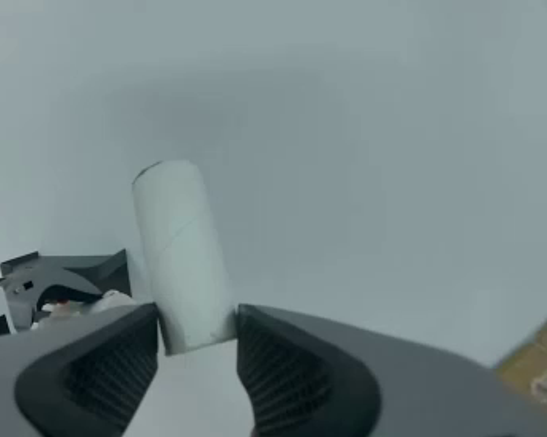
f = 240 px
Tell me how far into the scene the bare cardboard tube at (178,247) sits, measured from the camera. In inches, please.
4.2 inches
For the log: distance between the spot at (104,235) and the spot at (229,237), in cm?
19.0 centimetres
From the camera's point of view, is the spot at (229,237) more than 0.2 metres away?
Yes
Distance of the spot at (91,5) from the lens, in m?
0.237 metres
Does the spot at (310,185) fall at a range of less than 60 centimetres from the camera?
Yes
